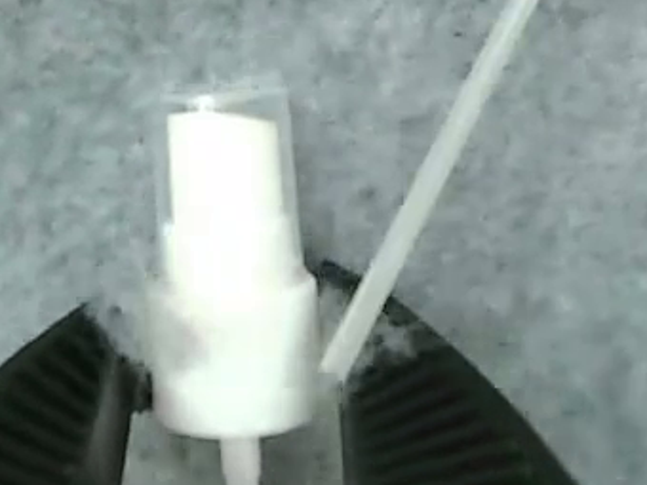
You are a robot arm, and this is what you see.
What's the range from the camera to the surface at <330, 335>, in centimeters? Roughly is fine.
Around 11 centimeters.
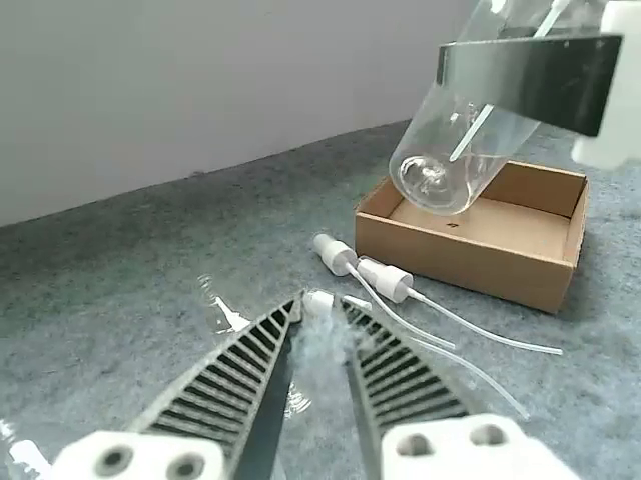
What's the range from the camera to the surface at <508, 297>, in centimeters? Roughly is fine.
Around 32 centimeters.
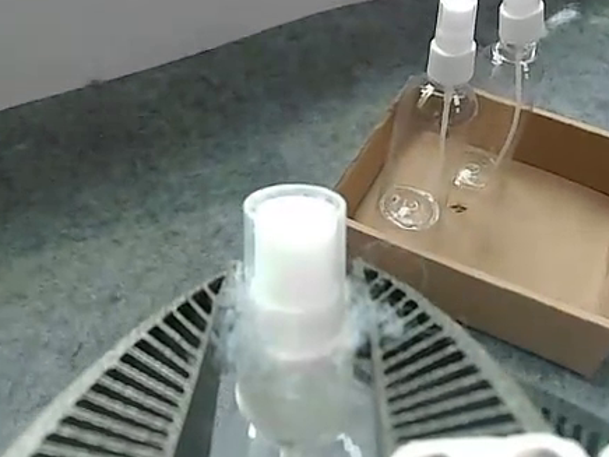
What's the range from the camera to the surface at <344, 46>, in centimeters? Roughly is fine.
Around 52 centimeters.
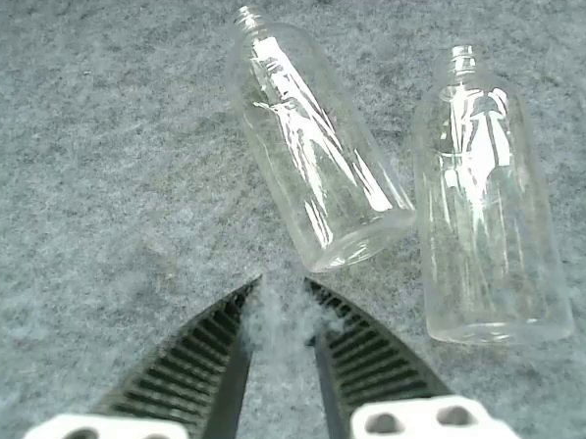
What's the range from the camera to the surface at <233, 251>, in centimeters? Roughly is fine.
Around 17 centimeters.
